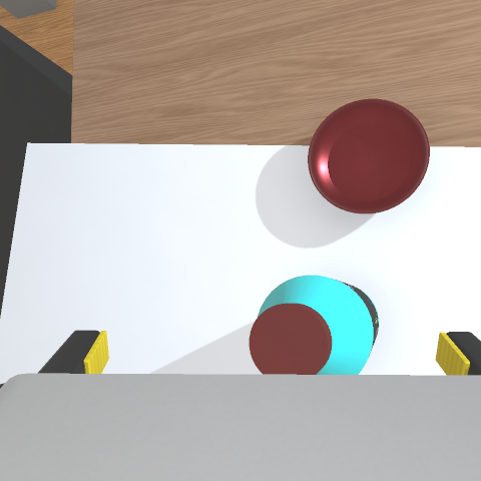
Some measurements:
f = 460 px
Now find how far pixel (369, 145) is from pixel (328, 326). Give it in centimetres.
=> 20
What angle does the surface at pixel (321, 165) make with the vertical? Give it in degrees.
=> 52
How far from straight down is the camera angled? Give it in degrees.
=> 19
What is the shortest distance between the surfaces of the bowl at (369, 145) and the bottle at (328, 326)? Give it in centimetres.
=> 5
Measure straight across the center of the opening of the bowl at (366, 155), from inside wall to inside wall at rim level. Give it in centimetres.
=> 8
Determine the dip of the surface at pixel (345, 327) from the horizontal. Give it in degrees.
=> 67
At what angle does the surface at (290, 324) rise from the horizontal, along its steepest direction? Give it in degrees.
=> 0
